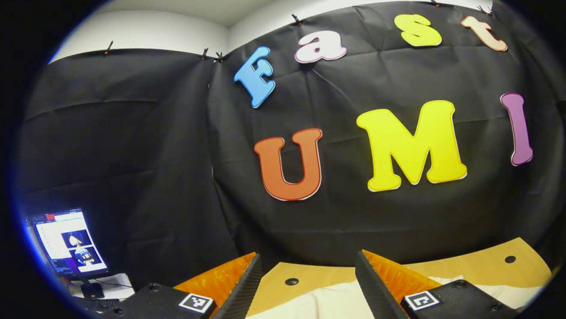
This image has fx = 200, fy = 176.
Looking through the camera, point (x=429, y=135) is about 18.0 in away.
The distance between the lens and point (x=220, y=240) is 33.5 in.
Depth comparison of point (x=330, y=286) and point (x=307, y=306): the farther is point (x=330, y=286).
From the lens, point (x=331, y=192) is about 25.2 in away.
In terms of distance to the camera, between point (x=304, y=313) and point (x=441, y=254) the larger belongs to point (x=441, y=254).
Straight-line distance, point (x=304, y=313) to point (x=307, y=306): 1.6 in.
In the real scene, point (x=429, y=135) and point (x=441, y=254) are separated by 19.0 in, point to point.
